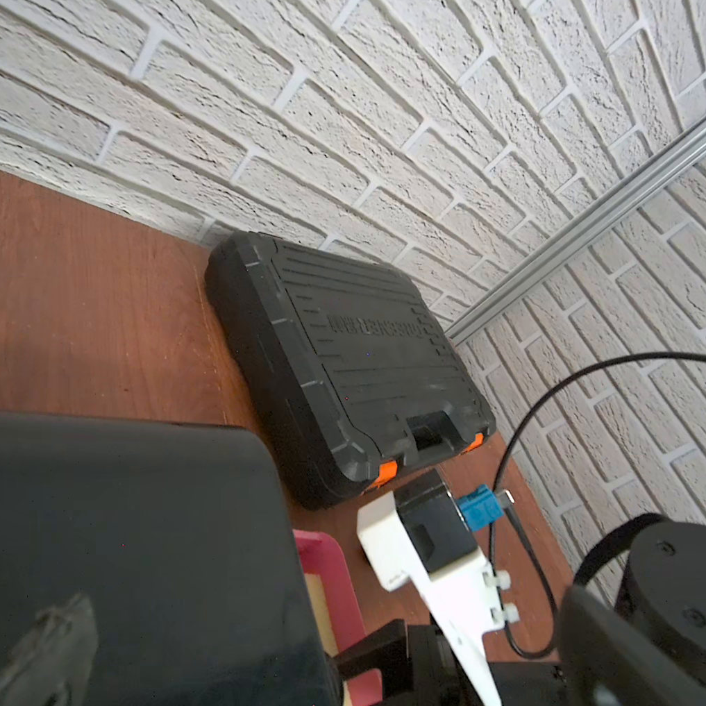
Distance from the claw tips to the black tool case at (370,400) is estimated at 37 cm.
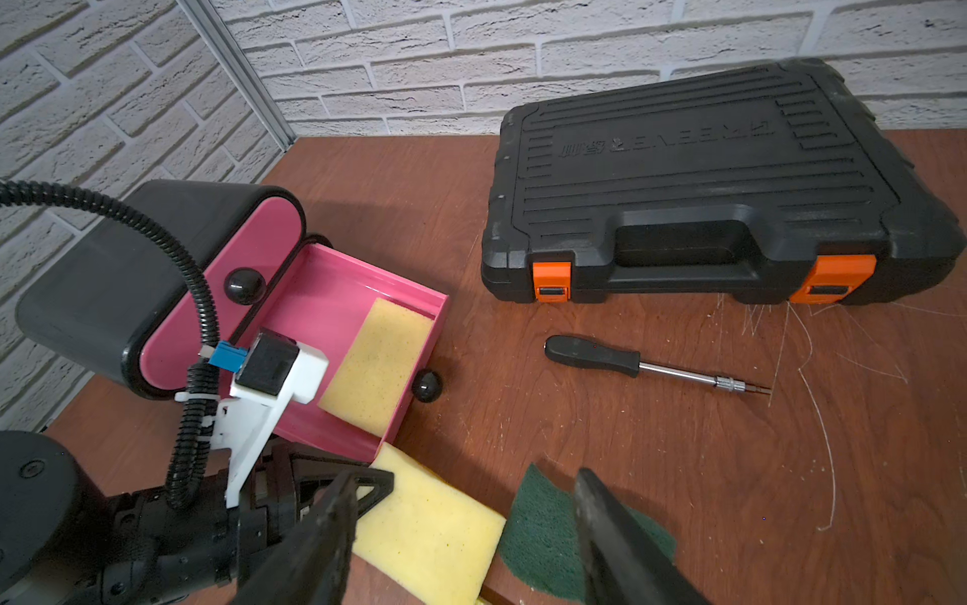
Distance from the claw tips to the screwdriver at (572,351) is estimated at 25 cm.
